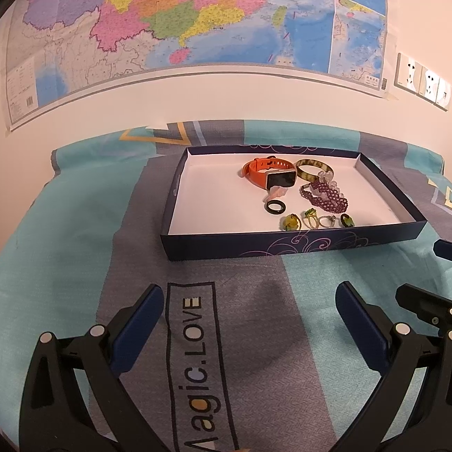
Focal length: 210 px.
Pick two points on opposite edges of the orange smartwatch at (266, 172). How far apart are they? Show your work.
True size ≈ 7.5 cm
Edge pixels: (241, 176), (296, 169)
Size in the image = √((296 − 241)² + (176 − 169)²) = 55 px
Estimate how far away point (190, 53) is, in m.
0.272
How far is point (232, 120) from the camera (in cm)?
36.4
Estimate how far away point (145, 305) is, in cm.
8.6
